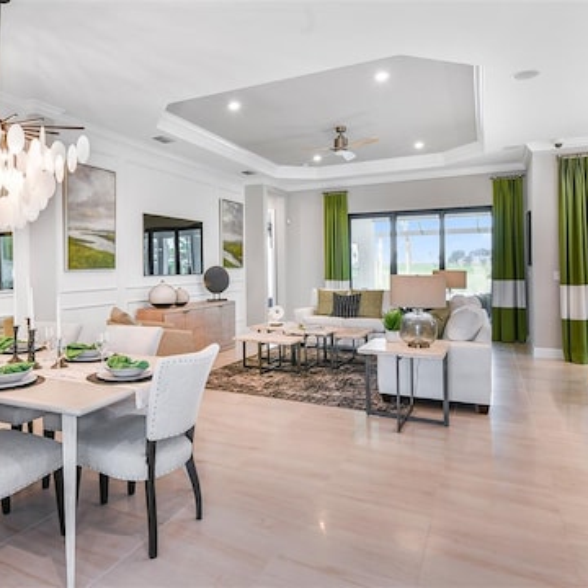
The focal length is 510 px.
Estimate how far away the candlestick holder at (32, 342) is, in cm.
268.8
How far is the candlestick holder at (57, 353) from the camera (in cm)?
268.6
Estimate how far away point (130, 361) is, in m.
2.396
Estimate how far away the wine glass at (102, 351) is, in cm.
283.6
